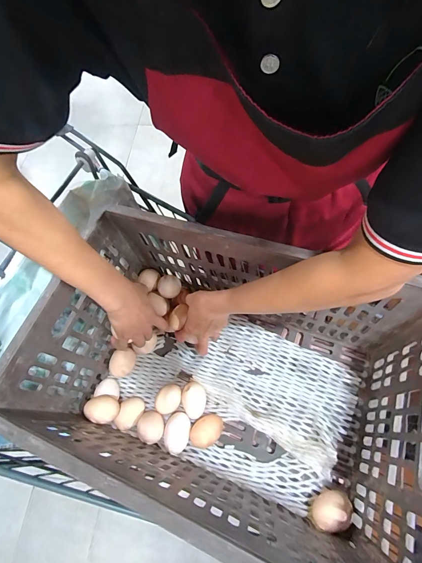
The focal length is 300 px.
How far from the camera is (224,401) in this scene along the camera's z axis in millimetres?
495

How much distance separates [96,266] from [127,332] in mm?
133

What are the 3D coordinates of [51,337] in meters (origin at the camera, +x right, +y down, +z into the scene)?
(-0.210, 0.074, 0.389)

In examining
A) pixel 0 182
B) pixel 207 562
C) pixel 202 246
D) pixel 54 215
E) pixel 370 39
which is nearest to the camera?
pixel 370 39

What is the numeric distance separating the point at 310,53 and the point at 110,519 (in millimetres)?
1351

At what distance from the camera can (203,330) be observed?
47.3 cm

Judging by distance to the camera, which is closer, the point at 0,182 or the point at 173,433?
the point at 0,182

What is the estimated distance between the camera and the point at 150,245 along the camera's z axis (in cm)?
46.6

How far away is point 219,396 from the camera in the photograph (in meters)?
0.504

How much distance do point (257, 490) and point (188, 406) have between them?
0.157 metres

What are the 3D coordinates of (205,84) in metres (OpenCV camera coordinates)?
(-0.004, -0.137, 0.203)

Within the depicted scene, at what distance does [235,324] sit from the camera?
56.1cm

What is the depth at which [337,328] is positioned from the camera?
1.601 feet

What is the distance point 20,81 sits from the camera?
7.45 inches

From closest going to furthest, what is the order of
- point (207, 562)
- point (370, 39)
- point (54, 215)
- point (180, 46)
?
1. point (370, 39)
2. point (180, 46)
3. point (54, 215)
4. point (207, 562)

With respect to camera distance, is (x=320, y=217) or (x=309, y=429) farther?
(x=309, y=429)

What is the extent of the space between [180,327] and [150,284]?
0.321ft

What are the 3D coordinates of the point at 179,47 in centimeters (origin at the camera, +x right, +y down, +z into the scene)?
(-2.0, -14.6, 18.2)

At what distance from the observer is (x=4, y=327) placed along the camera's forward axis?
415 millimetres

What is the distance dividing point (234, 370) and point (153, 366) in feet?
0.500

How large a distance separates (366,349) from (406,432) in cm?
18.7

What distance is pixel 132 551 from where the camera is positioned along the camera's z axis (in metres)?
0.992

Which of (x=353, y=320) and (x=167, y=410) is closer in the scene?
(x=353, y=320)
